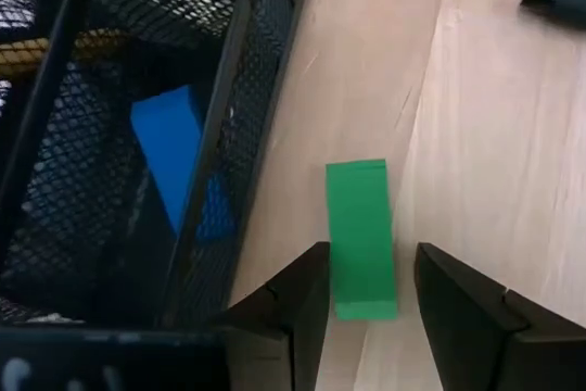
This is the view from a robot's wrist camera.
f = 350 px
compared to the green eraser near column 359, row 239, the blue eraser near column 181, row 152 is more to the left in this shot.
The answer for where the green eraser near column 359, row 239 is vertically in the image relative to the blue eraser near column 181, row 152 is down.
